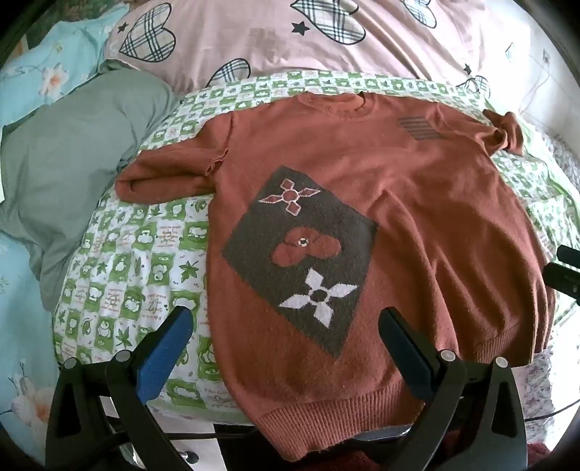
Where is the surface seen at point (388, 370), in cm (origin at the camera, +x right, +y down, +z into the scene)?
(8.7, 10.8, 15.0)

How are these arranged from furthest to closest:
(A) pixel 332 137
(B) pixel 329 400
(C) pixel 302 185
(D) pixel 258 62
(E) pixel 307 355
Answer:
1. (D) pixel 258 62
2. (A) pixel 332 137
3. (C) pixel 302 185
4. (E) pixel 307 355
5. (B) pixel 329 400

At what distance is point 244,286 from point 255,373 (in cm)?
8.3

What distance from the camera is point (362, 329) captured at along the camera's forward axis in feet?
0.575

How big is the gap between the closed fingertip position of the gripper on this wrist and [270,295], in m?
0.074

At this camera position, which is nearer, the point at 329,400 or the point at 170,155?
the point at 329,400

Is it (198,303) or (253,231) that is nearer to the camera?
(198,303)

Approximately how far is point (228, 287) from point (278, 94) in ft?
1.464

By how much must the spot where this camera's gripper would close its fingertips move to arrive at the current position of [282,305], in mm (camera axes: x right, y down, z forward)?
(-2, 22, 65)

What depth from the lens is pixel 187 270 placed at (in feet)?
0.763

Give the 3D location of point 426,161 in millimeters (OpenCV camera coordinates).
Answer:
(226, -129, 286)

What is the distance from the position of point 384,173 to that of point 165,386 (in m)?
0.371

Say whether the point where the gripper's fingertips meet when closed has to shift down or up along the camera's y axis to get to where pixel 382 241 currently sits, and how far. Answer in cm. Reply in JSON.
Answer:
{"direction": "up", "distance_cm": 3.6}

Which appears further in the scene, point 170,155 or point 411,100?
point 411,100

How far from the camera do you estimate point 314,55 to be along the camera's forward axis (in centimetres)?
43.6

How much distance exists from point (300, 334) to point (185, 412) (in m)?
0.146

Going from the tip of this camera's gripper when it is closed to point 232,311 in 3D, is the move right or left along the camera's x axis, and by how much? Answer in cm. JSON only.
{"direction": "left", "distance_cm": 4.9}

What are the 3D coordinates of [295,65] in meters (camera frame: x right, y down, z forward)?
(0.028, -0.474, 0.460)

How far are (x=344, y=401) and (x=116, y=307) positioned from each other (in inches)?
10.75

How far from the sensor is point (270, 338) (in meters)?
0.181

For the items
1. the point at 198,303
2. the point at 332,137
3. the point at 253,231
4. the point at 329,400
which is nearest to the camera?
the point at 329,400

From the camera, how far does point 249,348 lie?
17.8 cm

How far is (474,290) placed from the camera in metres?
0.169

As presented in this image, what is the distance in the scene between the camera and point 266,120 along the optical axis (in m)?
0.368

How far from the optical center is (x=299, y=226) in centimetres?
24.2

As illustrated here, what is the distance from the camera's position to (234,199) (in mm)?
270

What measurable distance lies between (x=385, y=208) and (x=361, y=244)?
0.063 m
